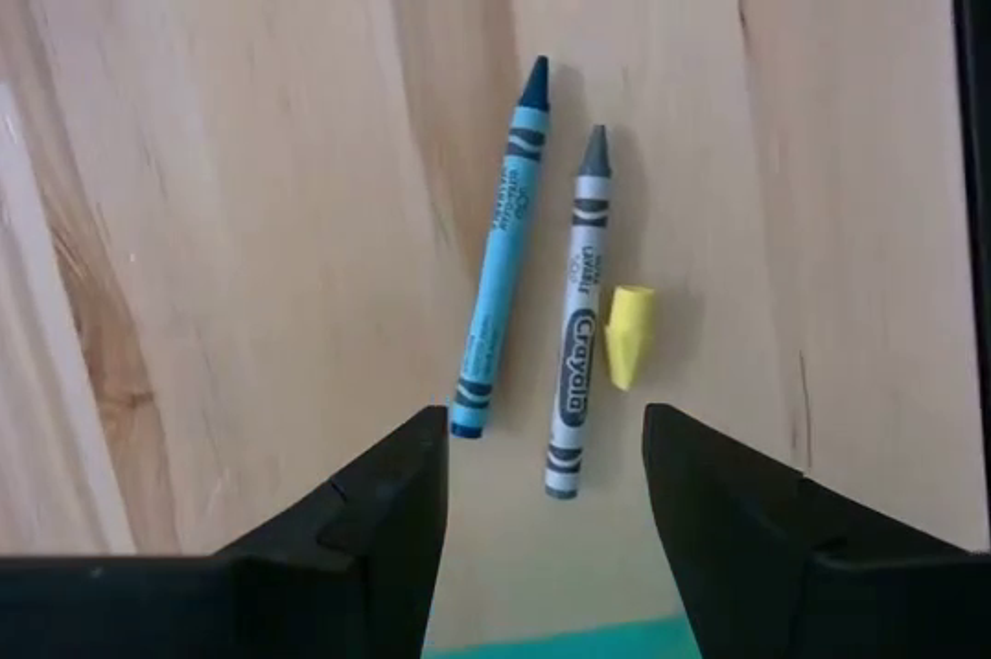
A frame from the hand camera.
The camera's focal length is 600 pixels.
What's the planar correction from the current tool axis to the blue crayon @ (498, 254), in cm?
Go 1.0cm to the left and 2.4cm up.
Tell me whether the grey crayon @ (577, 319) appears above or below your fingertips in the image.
In the image, the grey crayon @ (577, 319) is above the fingertips.
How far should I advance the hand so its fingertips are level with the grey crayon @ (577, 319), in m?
Approx. 0.042m.
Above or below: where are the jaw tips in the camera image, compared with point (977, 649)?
In the camera image, the jaw tips are above point (977, 649).
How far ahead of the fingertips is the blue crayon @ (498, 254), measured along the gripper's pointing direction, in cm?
Around 4.4cm forward.
